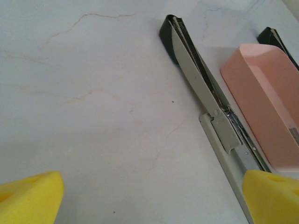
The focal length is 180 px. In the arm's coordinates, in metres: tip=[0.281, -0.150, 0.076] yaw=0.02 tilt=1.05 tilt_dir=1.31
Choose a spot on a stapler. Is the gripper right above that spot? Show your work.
Stapler: at (205, 93)
Spot straight below the gripper: (118, 193)
Error right in the picture ≈ 0.084 m
Error up in the picture ≈ 0.104 m
Picture right, in the arm's axes = (cos(yaw), sin(yaw)) = (cos(0.02), sin(0.02)) = (1.000, 0.020)
Picture up, in the arm's axes = (-sin(yaw), cos(yaw)) = (-0.020, 1.000)
Move = error right · picture right + error up · picture up = 0.084 · (1.000, 0.020) + 0.104 · (-0.020, 1.000) = (0.082, 0.106) m
Target = tip + move = (0.281, -0.150) + (0.082, 0.106) = (0.363, -0.044) m
Length of the move = √(0.082² + 0.106²) = 0.134 m
Lined up (within 0.02 m)? 0.134 ≥ 0.02, so no
